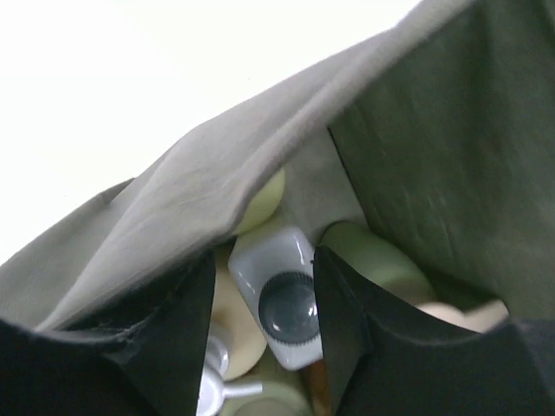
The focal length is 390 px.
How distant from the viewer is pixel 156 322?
7.7 centimetres

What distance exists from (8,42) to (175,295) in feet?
1.221

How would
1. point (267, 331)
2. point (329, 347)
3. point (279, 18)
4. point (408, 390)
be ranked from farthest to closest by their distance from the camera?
point (279, 18), point (267, 331), point (329, 347), point (408, 390)

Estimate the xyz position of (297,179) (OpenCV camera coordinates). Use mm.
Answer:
(18, -26, 355)

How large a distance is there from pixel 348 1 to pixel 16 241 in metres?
0.379

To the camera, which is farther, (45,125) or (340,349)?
(45,125)

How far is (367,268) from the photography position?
0.257 m

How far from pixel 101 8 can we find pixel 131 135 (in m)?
0.115

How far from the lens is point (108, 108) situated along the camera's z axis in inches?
13.68

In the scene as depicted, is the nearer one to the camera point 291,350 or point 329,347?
point 329,347

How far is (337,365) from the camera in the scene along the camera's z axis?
0.105 meters

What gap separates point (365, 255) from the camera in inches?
10.92

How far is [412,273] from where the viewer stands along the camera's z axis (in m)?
0.244

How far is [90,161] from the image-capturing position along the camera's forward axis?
0.352 meters

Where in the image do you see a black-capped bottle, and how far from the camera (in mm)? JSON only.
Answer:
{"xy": [286, 306], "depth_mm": 190}

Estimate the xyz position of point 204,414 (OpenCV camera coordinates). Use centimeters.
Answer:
(-3.6, 10.1, 18.8)

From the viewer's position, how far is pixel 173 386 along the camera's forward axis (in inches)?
3.43

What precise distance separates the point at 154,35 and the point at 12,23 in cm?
12.9
